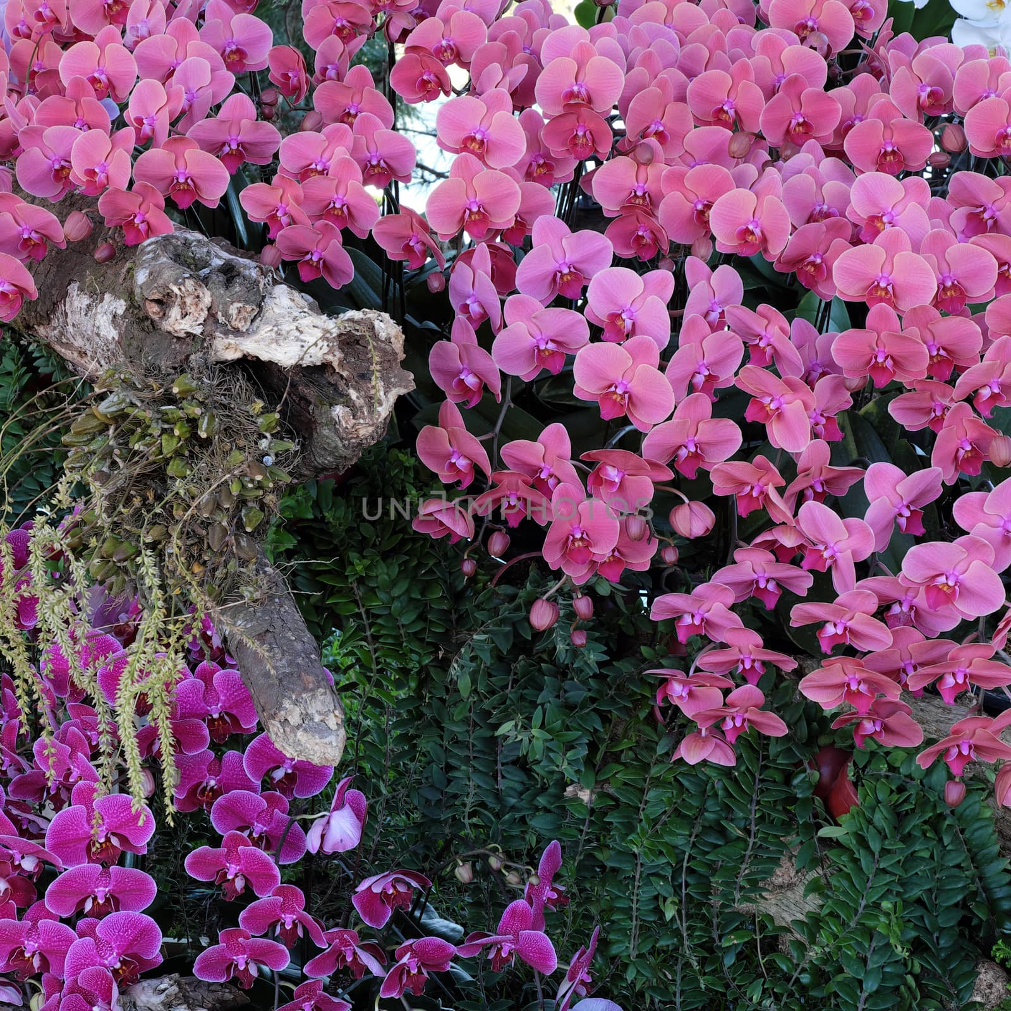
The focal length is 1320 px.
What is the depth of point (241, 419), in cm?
103.4
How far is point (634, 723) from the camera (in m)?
1.212
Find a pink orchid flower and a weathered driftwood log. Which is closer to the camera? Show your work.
Pink orchid flower: pixel (99, 891), depth ≈ 114.1 cm
Weathered driftwood log: pixel (268, 350), depth ≈ 102.1 cm
Comparison: 102.1 < 114.1
Closer: weathered driftwood log
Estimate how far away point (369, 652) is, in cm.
127.6
